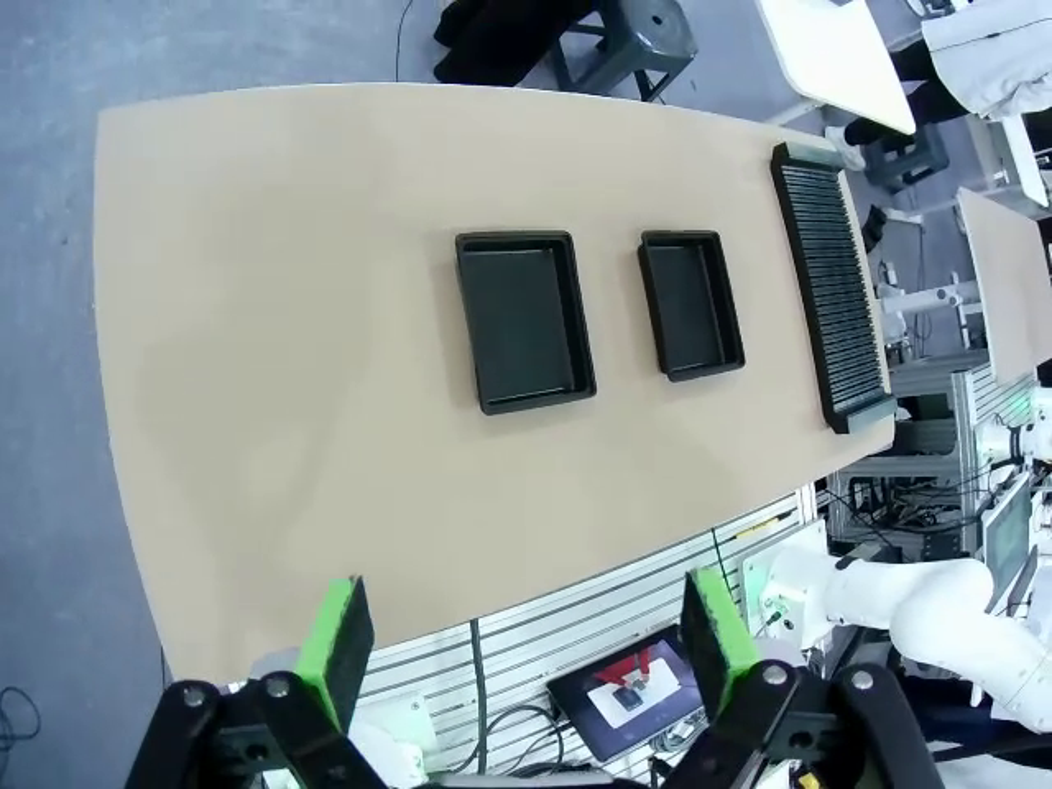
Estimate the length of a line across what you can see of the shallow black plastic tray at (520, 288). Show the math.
Real size ≈ 18.9 cm
Edge pixels: (511, 232), (540, 406)
Size in the image = √((540 − 511)² + (406 − 232)²) = 176 px
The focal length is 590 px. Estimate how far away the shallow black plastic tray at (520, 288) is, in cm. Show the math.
Depth = focal length × real size ÷ size in the image = 590 × 18.9 ÷ 176 = 63.4 cm
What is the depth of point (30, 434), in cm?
103.4
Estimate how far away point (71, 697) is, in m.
1.02
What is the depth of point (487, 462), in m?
0.62
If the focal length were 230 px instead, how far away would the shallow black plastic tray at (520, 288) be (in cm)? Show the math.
Depth = focal length × real size ÷ size in the image = 230 × 18.9 ÷ 176 = 24.7 cm
